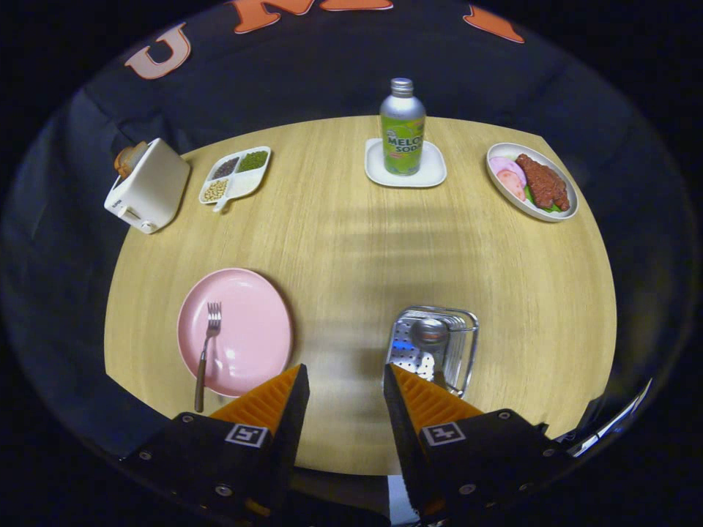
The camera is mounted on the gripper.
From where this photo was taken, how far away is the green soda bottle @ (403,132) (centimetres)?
Around 27cm
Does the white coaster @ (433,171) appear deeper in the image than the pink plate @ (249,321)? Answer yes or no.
Yes
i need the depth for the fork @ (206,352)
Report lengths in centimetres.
Around 28cm
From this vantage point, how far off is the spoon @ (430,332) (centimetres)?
Around 26cm
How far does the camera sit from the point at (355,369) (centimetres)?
Around 27cm
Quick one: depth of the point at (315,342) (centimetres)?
Around 29cm
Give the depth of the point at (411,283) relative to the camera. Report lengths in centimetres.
Around 31cm
